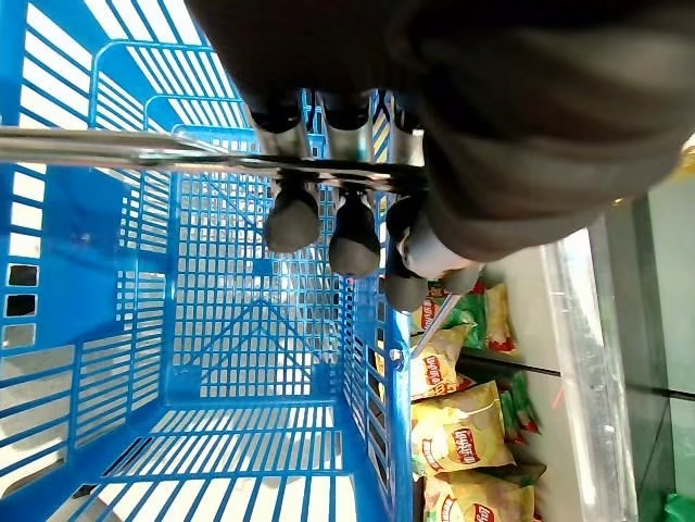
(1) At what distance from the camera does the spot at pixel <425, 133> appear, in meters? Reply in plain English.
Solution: The depth of the spot at pixel <425, 133> is 0.069 m.
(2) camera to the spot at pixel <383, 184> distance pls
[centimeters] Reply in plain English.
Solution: The camera sees the spot at pixel <383, 184> at a depth of 12.1 cm.
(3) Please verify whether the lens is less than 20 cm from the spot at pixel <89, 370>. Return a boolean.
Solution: false
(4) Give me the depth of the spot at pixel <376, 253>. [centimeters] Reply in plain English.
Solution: The camera sees the spot at pixel <376, 253> at a depth of 12.8 cm.
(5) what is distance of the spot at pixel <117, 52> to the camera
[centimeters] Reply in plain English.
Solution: The spot at pixel <117, 52> sits 27.0 cm from the camera.
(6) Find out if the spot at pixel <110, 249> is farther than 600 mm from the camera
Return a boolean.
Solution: false
